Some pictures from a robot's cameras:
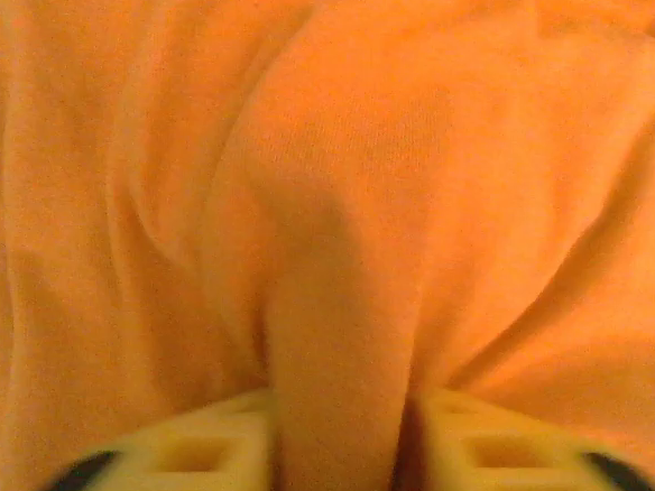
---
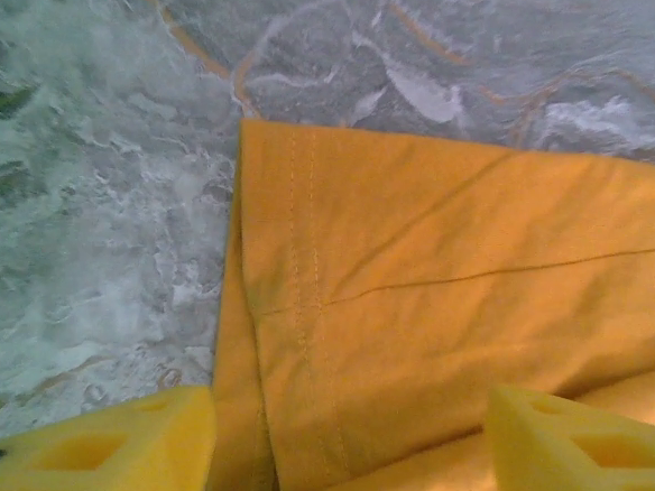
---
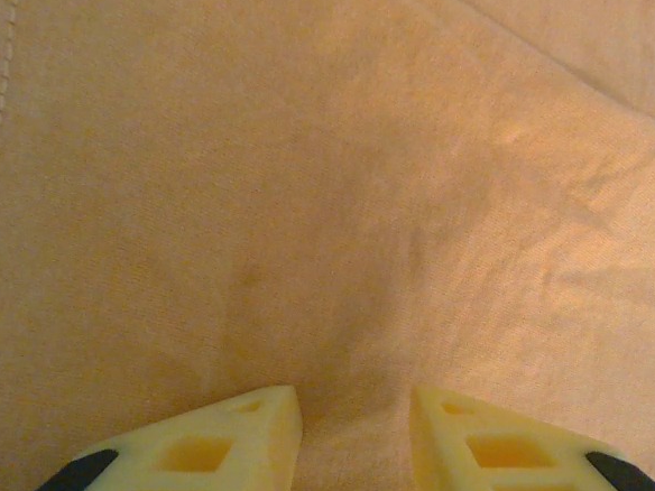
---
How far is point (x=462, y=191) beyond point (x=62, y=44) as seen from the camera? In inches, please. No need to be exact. 1 inch
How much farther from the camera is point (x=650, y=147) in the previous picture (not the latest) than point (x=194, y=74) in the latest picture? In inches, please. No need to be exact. 3 inches
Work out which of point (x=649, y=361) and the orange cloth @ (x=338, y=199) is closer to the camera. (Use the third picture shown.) the orange cloth @ (x=338, y=199)
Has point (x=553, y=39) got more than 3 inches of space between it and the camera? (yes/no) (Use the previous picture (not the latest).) yes
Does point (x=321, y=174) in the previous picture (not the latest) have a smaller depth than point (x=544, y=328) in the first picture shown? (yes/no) no
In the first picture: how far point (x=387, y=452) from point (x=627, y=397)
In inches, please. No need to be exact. 2 inches
